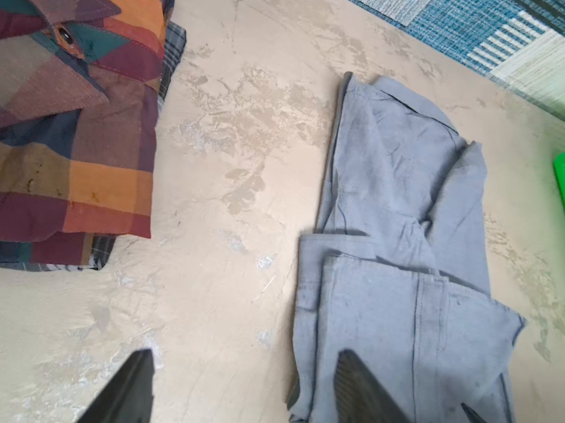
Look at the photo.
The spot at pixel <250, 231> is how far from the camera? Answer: 362 mm.
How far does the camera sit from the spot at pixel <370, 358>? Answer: 361 mm.
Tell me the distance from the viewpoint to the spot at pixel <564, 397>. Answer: 509 mm.
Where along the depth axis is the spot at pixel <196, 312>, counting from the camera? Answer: 314 mm.
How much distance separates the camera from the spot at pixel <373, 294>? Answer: 374 mm.
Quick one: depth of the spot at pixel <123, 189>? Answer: 248 mm.
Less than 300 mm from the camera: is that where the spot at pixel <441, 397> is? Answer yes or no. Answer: No.
